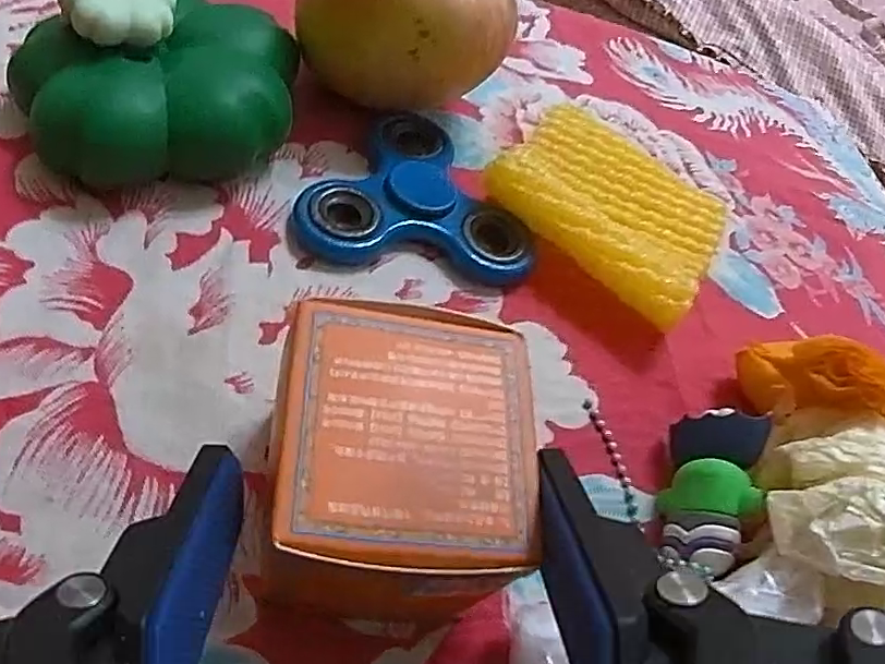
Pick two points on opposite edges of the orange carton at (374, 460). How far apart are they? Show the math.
Real size: about 4.4 cm
Endpoints: (274, 452), (536, 474)
Apparent size = sqrt((536 - 274)^2 + (474 - 452)^2) = 263 px
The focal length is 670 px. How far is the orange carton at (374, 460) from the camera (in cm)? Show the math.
Distance from the camera = focal length * real size / apparent size = 670 * 4.4 / 263 = 11.2 cm
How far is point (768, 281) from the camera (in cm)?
23.7
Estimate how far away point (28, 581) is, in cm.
11.3
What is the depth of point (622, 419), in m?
0.177
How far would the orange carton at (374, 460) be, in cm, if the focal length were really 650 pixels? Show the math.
Distance from the camera = focal length * real size / apparent size = 650 * 4.4 / 263 = 10.9 cm
